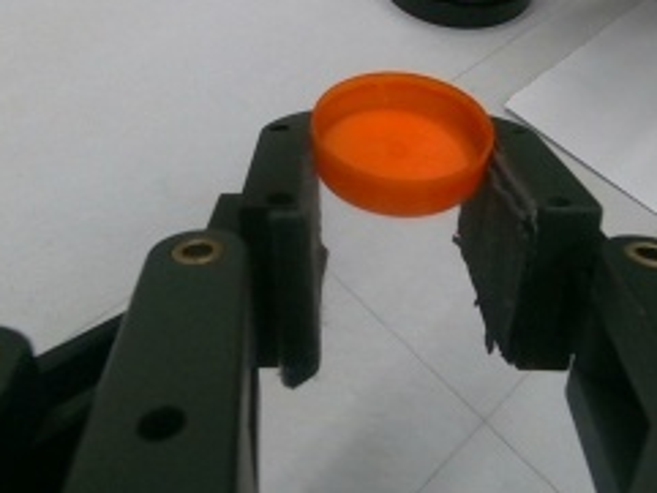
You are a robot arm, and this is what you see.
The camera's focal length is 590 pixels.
How far does the point at (203,330) lie from the point of view of this shot (inches)? Number only.
2.5
Please compare the orange lid located at (402,140) and the point at (628,153) and say which is nearer to the camera.
orange lid located at (402,140)
Find the depth of the point at (230,219). (in inches) Number only.
3.6
Let me check the distance from the orange lid located at (402,140) to the point at (203,330). (in inches) Number only.
2.3
